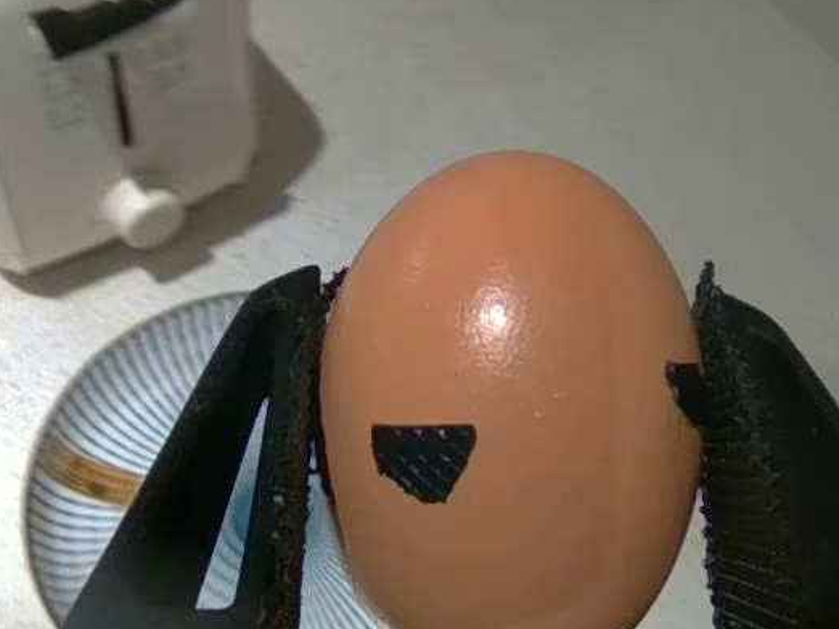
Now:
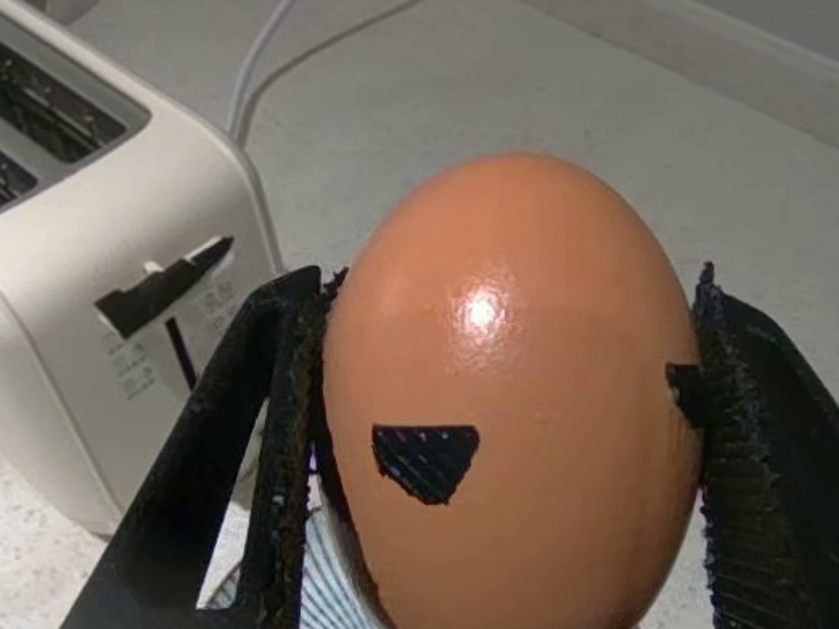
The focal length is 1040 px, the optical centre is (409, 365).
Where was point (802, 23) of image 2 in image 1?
out of view
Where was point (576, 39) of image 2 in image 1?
out of view
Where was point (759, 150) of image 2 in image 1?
[777, 58]
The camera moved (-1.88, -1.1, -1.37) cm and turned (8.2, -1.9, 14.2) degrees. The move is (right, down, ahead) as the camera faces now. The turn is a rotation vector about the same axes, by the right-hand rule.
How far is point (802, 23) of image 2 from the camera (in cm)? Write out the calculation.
In image 1: out of view, so can't triangulate
Estimated depth ≈ 62.5 cm
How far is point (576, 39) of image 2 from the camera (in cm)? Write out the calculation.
In image 1: out of view, so can't triangulate
Estimated depth ≈ 72.6 cm
